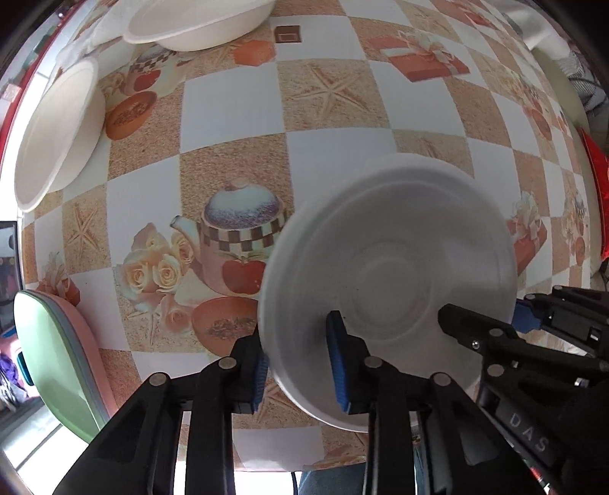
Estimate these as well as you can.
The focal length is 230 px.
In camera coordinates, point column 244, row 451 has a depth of 12 centimetres.
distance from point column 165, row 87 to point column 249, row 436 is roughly 24 centimetres
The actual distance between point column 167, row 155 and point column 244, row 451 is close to 20 centimetres.
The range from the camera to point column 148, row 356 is 12 centimetres.
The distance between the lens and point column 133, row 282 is 11 centimetres.
